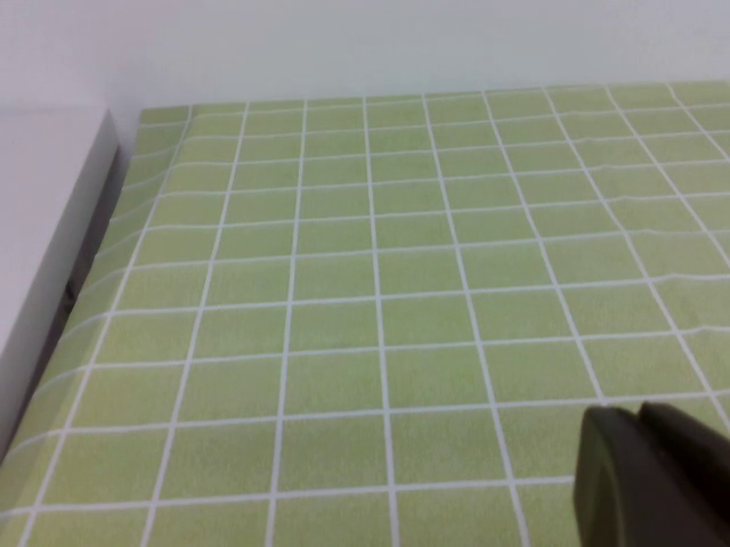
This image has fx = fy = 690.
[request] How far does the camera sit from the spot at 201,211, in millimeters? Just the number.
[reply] 419
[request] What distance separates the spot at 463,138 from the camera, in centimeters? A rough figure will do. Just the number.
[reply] 47
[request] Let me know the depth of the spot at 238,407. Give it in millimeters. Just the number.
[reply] 298
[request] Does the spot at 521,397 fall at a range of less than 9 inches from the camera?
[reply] no
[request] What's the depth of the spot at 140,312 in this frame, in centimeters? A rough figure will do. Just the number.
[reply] 35
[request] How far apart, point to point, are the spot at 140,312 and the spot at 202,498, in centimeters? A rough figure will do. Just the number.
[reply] 12
